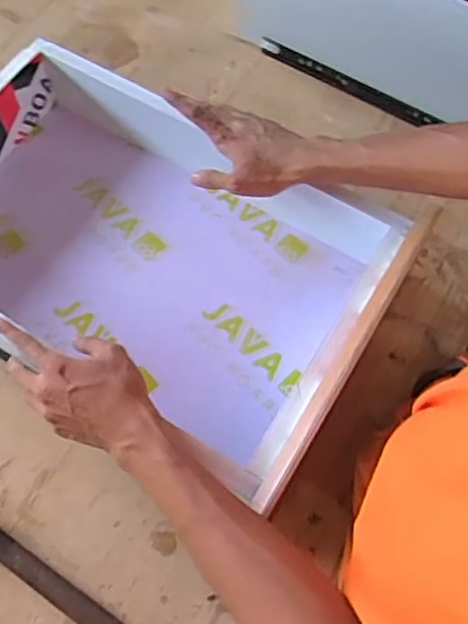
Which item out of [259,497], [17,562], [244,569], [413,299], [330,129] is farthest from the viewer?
[330,129]

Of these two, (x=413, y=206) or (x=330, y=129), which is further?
(x=330, y=129)

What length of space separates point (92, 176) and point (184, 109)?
0.178 m

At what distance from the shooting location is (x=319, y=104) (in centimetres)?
87.0

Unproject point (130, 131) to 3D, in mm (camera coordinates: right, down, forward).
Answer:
(-133, -232, 799)

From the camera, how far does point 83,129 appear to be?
82.3 centimetres

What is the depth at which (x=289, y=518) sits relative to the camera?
25.90 inches

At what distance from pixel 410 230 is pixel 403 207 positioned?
4.9cm

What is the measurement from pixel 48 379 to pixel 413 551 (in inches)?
12.70

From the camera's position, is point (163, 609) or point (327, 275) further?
point (327, 275)

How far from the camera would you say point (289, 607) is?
1.395 feet

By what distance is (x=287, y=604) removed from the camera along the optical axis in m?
0.427

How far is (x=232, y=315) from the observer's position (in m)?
0.710

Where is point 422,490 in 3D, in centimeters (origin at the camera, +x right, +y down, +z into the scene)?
(12.7, 12.1, 43.6)

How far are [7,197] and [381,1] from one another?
20.58 inches

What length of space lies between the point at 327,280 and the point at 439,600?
0.419 meters

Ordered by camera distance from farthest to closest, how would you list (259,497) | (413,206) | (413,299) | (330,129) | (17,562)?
(330,129) > (413,299) > (413,206) > (17,562) > (259,497)

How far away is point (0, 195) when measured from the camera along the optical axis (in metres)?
0.766

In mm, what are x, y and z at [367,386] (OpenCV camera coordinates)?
(147, 82, 704)

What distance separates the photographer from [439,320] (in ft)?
2.447

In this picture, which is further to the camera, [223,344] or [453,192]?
[223,344]

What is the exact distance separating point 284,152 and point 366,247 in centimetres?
17.2

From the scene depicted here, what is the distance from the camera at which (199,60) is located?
2.910ft
